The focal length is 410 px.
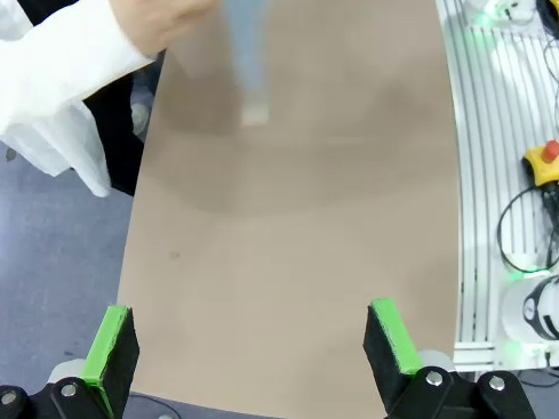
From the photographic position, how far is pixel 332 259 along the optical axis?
690mm

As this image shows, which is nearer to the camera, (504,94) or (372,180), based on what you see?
(372,180)

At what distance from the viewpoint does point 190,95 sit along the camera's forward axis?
80.8 cm

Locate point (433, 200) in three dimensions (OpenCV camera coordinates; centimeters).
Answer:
(27.2, -1.5, 69.7)

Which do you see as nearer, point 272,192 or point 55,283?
point 272,192

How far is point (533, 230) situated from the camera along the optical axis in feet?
2.59

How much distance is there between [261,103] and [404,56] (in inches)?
12.15

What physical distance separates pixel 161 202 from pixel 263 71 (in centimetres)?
33.0

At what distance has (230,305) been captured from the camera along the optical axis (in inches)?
27.13

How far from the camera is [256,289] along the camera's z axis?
0.69 meters

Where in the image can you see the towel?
(250, 9)

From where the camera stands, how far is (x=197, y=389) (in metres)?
0.66

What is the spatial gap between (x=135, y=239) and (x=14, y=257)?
1.45 meters

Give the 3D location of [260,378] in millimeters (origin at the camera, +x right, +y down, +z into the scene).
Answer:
(-29, 282, 651)

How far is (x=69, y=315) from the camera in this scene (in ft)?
5.38

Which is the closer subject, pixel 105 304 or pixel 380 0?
pixel 380 0

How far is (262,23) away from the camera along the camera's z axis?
836 millimetres

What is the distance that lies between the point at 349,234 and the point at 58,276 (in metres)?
1.52
